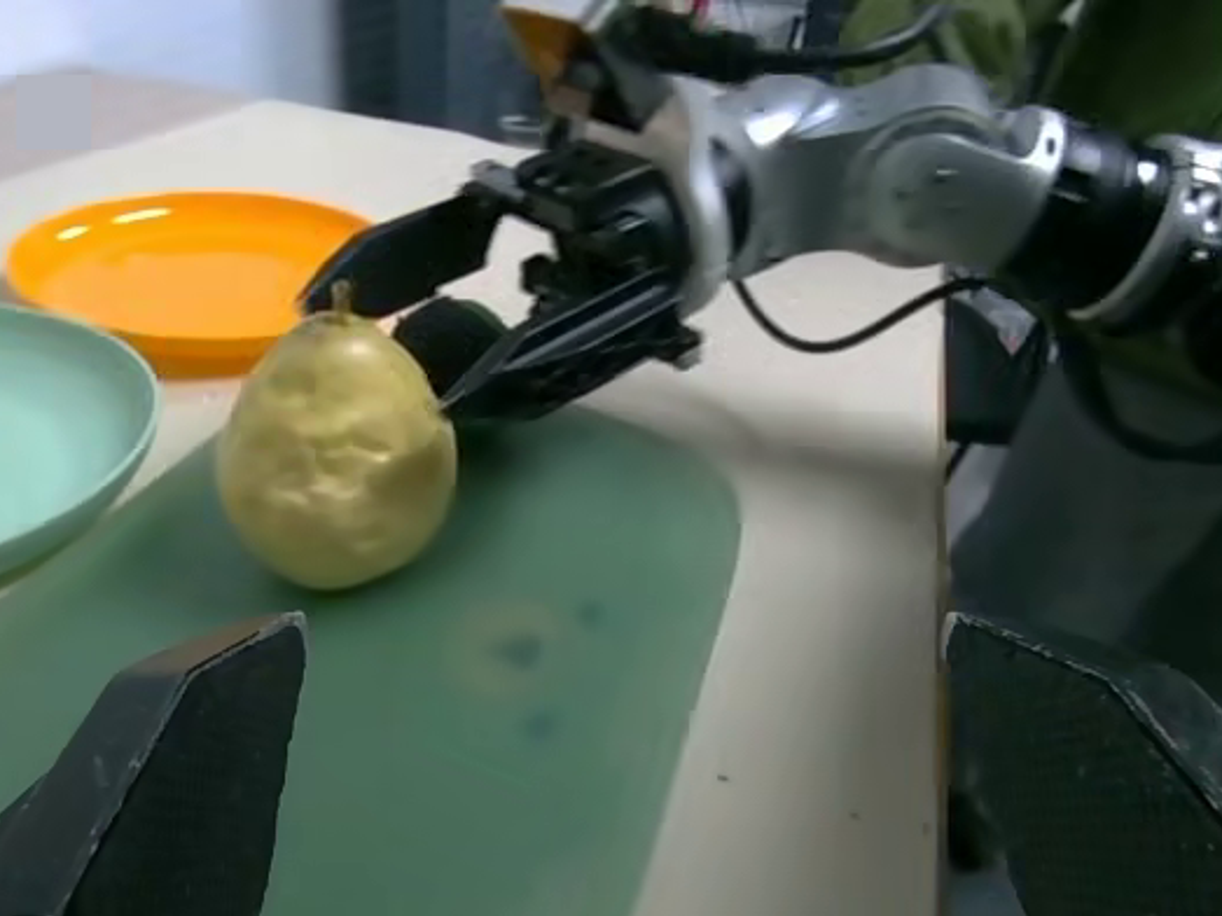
To grasp the pale yellow speckled toy pear at pixel (335,445), the gripper must open about 0.07 meters.
